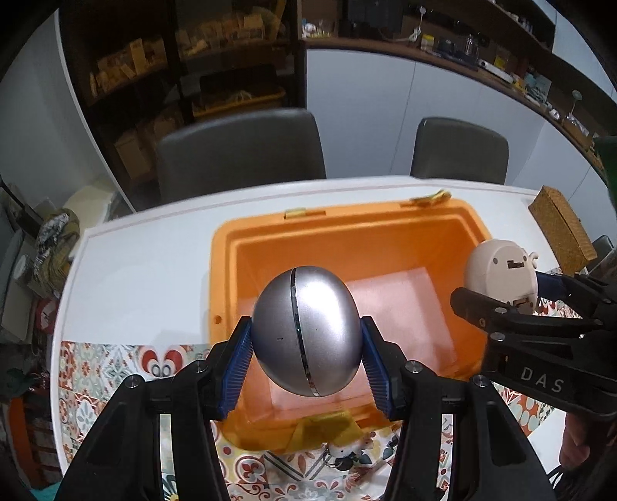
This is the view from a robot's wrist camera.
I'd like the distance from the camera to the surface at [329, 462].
Somewhere near 0.211 m.
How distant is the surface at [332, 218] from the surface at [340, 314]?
They're about 0.140 m apart.
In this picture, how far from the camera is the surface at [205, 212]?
About 0.422 m.
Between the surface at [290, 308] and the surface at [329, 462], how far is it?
Roughly 0.253 m in a straight line.
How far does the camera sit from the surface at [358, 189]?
Looks like 0.452 m.
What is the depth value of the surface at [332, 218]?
The surface at [332, 218] sits about 0.220 m away.
